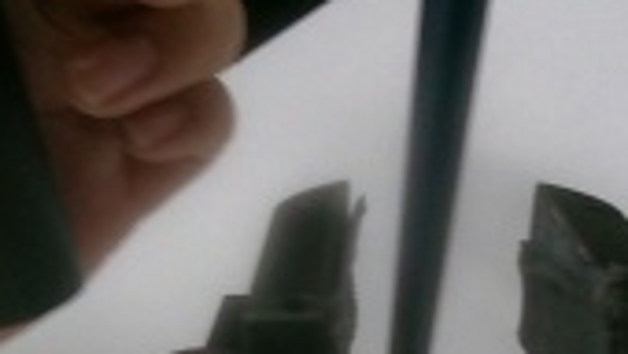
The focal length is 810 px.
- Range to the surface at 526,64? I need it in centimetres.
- I'd estimate 42.7 centimetres.
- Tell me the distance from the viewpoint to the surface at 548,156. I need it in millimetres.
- The camera is 361 millimetres from the surface at 548,156.
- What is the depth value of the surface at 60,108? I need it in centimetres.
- The camera is 16.2 centimetres from the surface at 60,108.
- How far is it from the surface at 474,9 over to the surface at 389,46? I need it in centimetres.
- They're about 42.9 centimetres apart.
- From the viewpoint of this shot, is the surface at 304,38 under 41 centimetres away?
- no
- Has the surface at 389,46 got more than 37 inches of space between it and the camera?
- no
